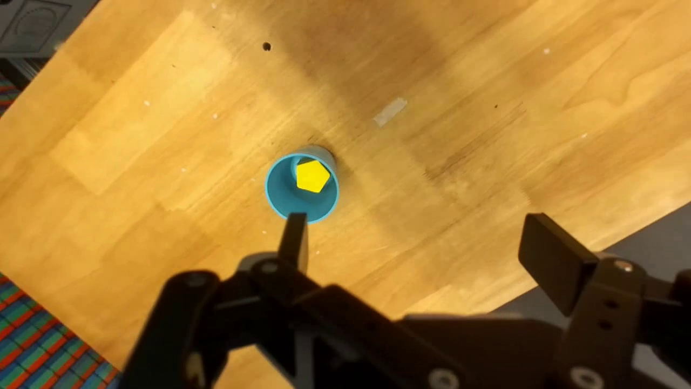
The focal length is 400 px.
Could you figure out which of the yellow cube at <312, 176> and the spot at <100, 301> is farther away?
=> the spot at <100, 301>
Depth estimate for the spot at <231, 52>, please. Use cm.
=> 44.9 cm
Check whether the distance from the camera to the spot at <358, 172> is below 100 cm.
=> yes
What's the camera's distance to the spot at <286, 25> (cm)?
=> 43.6 cm
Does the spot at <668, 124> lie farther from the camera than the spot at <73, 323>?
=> no
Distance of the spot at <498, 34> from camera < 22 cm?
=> no
